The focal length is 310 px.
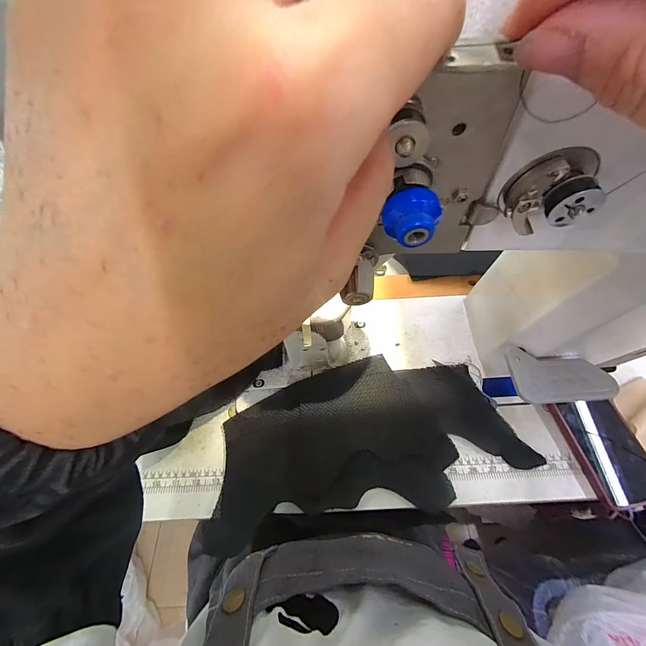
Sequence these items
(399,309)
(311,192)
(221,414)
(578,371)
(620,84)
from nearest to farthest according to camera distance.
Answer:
1. (311,192)
2. (620,84)
3. (578,371)
4. (221,414)
5. (399,309)

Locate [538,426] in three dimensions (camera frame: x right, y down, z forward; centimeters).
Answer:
(29.3, 14.2, 42.8)

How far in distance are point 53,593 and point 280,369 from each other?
32.3cm

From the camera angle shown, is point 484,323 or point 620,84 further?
point 484,323

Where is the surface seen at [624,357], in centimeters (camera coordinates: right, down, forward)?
(38.8, 4.4, 40.5)

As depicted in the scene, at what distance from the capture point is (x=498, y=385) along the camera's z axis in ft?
1.467

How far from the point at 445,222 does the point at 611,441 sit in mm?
423

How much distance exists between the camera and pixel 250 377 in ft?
1.479

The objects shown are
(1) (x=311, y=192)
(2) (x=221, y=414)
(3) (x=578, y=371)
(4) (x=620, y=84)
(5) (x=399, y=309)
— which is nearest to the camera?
(1) (x=311, y=192)

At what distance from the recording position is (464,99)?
0.365 ft

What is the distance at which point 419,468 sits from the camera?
1.324 ft

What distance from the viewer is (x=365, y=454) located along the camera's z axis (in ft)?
1.328

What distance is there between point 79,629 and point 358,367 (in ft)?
1.182

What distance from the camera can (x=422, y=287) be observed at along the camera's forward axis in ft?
1.765

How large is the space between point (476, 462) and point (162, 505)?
15.72 inches

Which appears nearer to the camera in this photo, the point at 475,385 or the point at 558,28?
the point at 558,28

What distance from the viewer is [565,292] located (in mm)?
303

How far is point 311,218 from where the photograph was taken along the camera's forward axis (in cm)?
5.1

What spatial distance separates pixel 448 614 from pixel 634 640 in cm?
37.9

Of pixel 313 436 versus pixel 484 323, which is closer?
pixel 313 436

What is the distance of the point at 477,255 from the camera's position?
1.588 ft

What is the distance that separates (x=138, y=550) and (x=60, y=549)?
105.3 cm

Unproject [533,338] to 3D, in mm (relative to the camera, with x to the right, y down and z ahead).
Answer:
(245, 18, 366)
